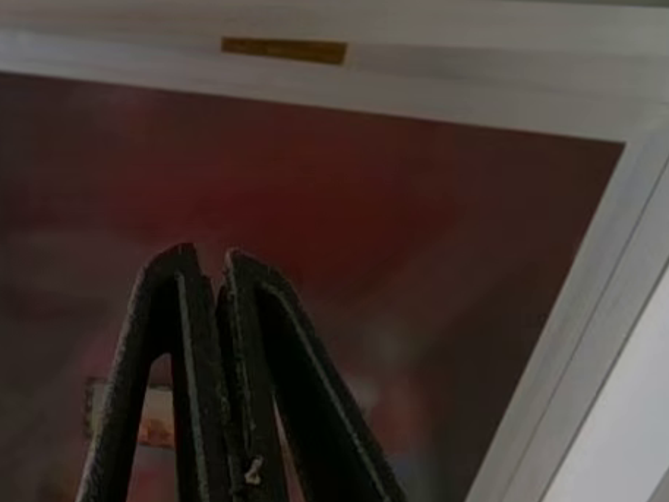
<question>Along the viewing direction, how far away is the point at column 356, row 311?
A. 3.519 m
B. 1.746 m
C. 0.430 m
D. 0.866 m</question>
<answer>D.</answer>
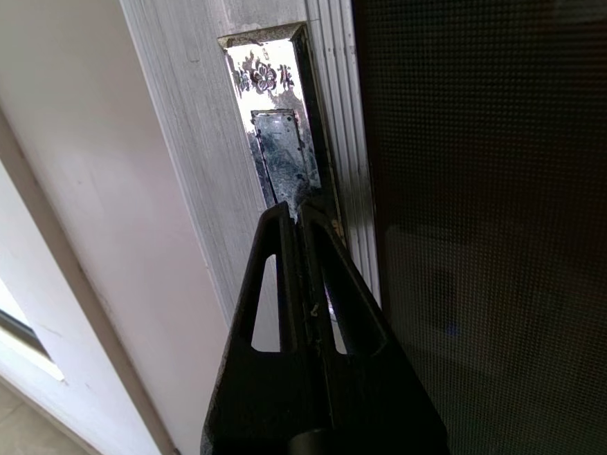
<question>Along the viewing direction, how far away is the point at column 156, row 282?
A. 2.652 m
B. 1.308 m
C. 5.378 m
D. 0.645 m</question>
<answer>D.</answer>
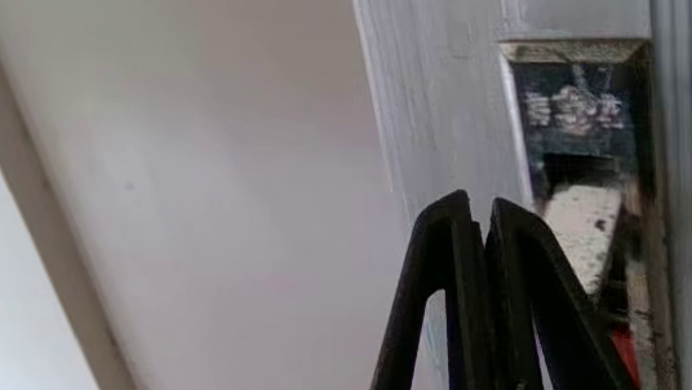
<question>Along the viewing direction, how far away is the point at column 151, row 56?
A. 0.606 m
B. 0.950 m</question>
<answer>A.</answer>
